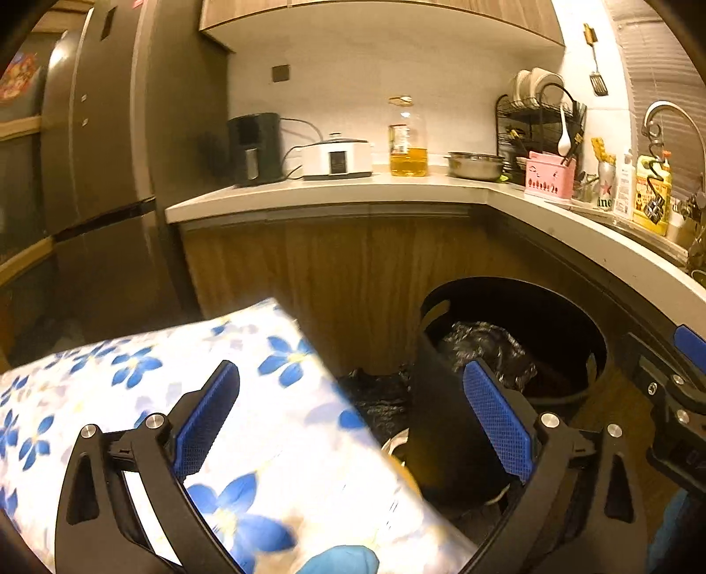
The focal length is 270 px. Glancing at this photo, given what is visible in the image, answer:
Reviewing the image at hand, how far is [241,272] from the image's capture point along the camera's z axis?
82.1 centimetres

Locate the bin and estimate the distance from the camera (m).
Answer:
(441,424), 0.234 m

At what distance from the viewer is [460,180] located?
858 mm

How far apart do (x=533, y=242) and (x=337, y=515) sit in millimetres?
619

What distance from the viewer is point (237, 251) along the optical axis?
0.789 meters

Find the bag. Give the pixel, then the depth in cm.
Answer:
[486, 349], 29.2 cm

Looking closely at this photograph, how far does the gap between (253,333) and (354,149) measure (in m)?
0.760

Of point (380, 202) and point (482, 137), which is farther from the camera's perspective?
point (482, 137)

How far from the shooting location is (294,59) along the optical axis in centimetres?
92.9

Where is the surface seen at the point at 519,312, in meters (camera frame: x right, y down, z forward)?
(0.240, 0.033, 0.336)

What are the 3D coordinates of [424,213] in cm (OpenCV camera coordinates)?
(20.8, -21.4, 73.5)

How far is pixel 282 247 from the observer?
2.572ft

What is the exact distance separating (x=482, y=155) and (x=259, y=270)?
3.114 feet

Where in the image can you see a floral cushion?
[173,396]

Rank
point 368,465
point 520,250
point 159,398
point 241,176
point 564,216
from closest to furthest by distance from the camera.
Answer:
point 368,465 < point 159,398 < point 564,216 < point 520,250 < point 241,176

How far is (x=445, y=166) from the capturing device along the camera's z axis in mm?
1150

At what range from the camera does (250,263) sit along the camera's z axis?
0.808 m

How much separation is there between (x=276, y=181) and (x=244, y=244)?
0.377m

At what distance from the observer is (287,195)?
70.0 cm

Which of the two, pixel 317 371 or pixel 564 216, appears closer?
pixel 317 371
